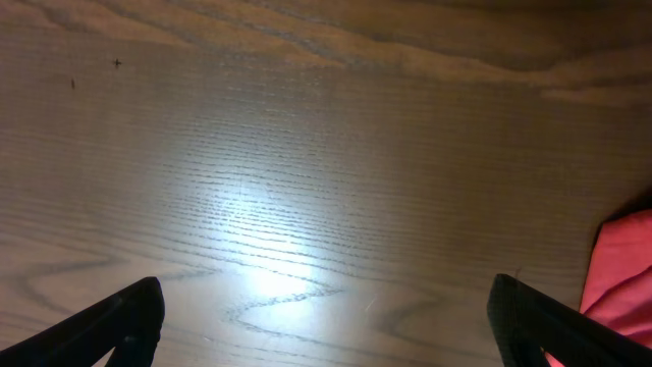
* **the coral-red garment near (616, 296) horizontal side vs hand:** right
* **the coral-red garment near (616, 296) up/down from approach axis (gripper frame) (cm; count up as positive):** -12.7
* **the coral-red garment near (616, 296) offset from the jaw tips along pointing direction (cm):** 13.8
